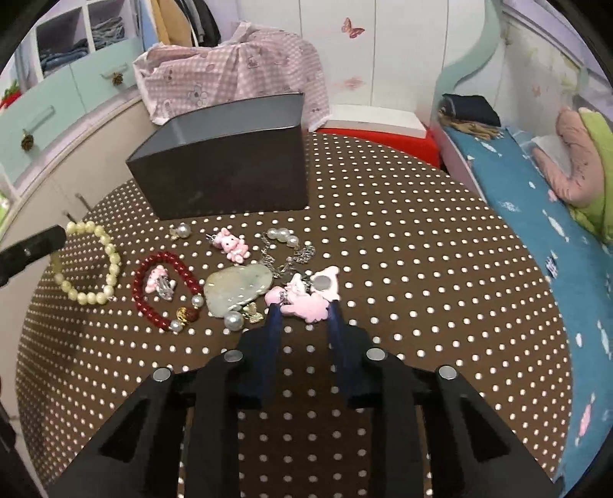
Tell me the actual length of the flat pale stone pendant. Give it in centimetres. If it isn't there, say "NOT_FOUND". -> close to 4.3 centimeters
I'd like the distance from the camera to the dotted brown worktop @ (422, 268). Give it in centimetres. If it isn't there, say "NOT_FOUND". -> Roughly 14.0 centimeters.
